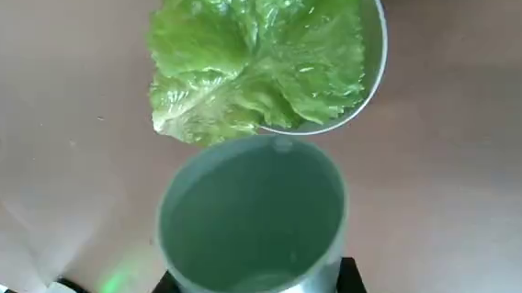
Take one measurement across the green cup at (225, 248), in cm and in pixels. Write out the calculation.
True size ≈ 6.2 cm
Endpoints: (161, 248), (342, 248)
Size in pixels = 342 - 161 = 181 px
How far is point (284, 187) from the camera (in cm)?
15.7
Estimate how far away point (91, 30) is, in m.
0.303
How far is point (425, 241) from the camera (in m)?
0.302
